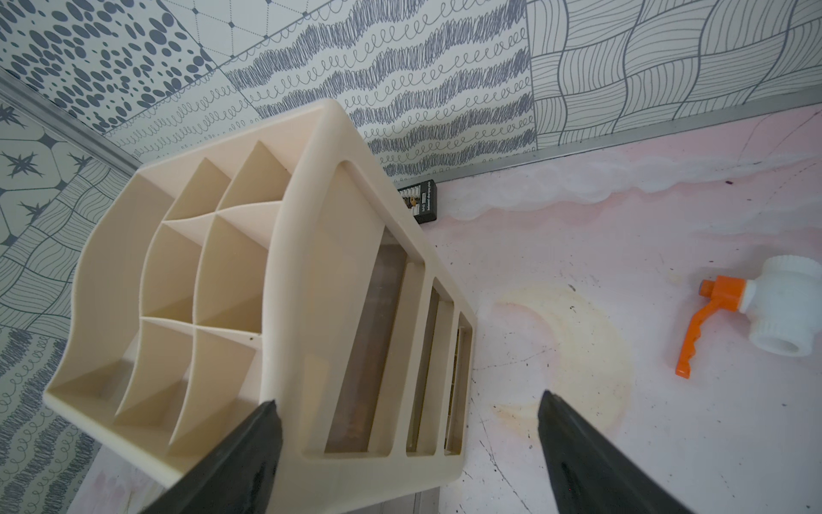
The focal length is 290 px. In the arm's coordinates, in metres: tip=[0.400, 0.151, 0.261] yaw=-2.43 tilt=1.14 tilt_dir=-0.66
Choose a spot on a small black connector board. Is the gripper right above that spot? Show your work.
Small black connector board: pixel (418, 195)
Where the gripper would land: (509, 459)
Error right in the picture ≈ -0.075 m
Error up in the picture ≈ 0.331 m
Picture right, in the arm's axes = (cos(yaw), sin(yaw)) = (cos(-2.43), sin(-2.43)) = (-0.757, -0.653)
Picture up, in the arm's axes = (-sin(yaw), cos(yaw)) = (0.653, -0.757)
Move = error right · picture right + error up · picture up = -0.075 · (-0.757, -0.653) + 0.331 · (0.653, -0.757) = (0.273, -0.202) m
New position = tip + move = (0.400, 0.151) + (0.273, -0.202) = (0.673, -0.051) m
Length of the move = √(0.273² + (-0.202)²) = 0.340 m
Lined up (within 0.02 m)? 0.340 ≥ 0.02, so no
